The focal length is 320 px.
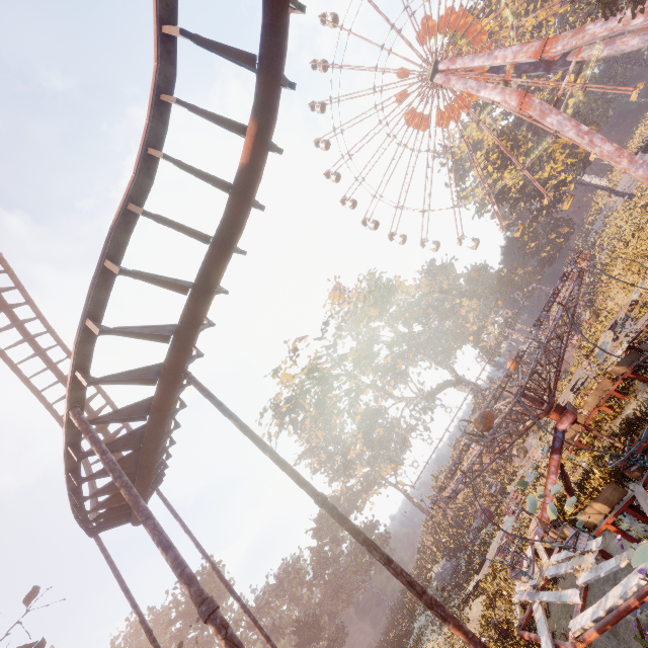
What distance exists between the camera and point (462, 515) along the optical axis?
3722 centimetres

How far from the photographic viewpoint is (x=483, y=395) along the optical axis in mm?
44000

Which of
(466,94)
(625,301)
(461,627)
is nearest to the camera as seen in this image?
(461,627)

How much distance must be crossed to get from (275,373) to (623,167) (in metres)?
40.6

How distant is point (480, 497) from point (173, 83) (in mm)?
41724

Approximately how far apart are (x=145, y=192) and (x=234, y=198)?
1266mm

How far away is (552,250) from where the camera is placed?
180ft

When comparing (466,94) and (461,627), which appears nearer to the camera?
(461,627)

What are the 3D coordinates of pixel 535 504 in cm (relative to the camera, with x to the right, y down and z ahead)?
(577, 494, 885)

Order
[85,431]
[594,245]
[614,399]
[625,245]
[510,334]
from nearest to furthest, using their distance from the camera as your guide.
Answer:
[85,431] → [614,399] → [625,245] → [594,245] → [510,334]

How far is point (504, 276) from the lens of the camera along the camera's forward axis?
68688mm

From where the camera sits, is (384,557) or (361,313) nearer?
(384,557)

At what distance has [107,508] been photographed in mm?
8484

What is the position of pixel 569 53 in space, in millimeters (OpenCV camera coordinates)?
(26808, -29571, 35375)

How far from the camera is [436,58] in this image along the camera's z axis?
4194 cm

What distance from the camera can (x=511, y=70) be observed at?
116 ft

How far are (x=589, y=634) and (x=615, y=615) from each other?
781mm

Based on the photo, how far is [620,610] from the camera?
5.75 meters

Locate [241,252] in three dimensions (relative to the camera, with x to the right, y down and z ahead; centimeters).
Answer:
(-163, -141, 642)

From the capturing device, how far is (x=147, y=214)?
4.57 metres

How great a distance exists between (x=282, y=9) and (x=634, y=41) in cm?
4884

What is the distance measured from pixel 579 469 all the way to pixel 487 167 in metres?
50.6
